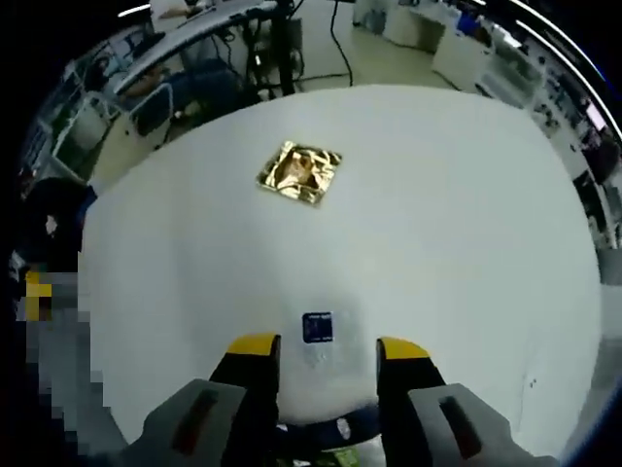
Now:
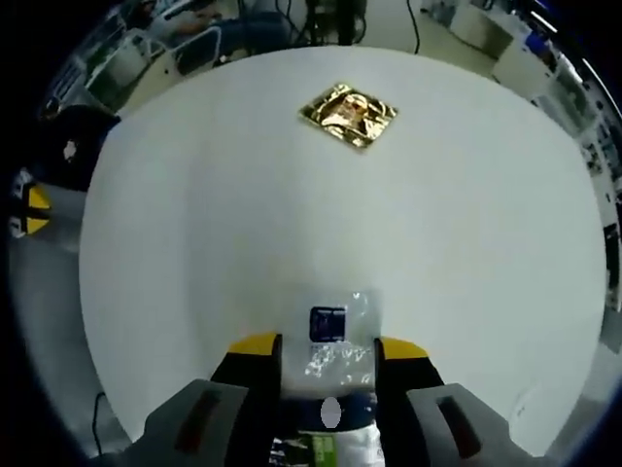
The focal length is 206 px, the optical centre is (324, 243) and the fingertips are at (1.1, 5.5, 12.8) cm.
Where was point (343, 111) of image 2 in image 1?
[293, 171]
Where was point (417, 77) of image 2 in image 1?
[357, 110]
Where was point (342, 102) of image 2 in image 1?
[291, 161]
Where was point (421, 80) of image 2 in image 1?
[358, 113]
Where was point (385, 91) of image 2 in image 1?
[328, 138]
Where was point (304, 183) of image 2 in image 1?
[274, 244]
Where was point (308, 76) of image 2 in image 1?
[256, 139]
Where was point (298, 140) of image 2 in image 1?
[259, 207]
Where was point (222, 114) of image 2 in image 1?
[188, 191]
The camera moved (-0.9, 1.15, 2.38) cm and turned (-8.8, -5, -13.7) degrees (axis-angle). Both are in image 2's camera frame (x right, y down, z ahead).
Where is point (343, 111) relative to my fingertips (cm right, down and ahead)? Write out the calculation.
In image 1: (293, 171)
Lens distortion: too large to triangulate
Depth by eye ≈ 14.2 cm
Right of the camera ≈ 1.6 cm
Down from the camera ≈ -10.6 cm
Offset = (right, down, depth) - fingertips = (1.6, -10.6, 14.2) - (1.1, 5.5, 12.8) = (0.5, -16.1, 1.4) cm
Would closing now pinch that exact spot? no
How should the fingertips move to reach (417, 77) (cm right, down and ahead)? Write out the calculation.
In image 1: (357, 110)
Lens distortion: too large to triangulate
Depth by eye ≈ 15.3 cm
Right of the camera ≈ 10.2 cm
Down from the camera ≈ -18.2 cm
Offset = (right, down, depth) - fingertips = (10.2, -18.2, 15.3) - (1.1, 5.5, 12.8) = (9.1, -23.7, 2.5) cm
Would closing now pinch that exact spot? no
